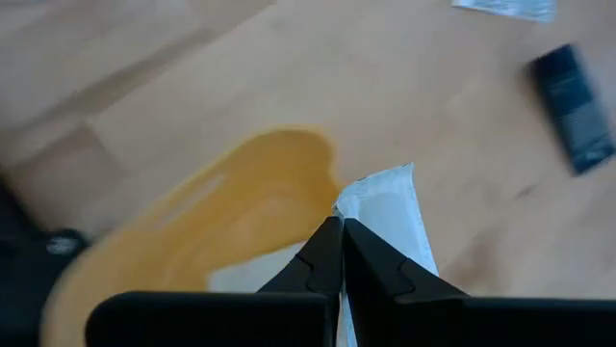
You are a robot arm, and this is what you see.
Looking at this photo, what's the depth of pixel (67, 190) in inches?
7.8 inches
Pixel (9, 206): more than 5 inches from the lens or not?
yes
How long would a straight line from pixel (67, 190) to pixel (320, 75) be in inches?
7.4 inches
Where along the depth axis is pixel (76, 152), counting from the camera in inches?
8.0 inches
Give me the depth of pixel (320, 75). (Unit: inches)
9.2 inches
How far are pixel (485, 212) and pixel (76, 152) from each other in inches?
11.6 inches
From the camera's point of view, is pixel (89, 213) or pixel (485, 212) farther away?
pixel (485, 212)
